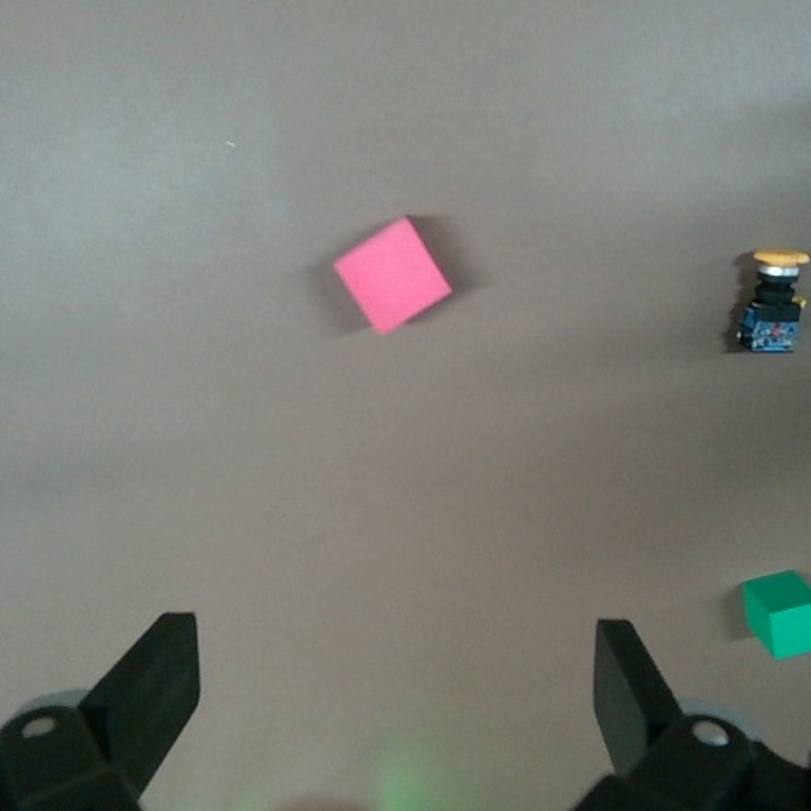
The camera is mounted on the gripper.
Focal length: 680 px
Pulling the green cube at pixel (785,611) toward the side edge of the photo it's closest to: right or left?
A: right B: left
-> A
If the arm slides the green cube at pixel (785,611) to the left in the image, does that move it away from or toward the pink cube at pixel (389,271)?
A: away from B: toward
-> B
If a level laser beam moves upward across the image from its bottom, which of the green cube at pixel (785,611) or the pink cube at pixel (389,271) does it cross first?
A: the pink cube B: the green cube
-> B
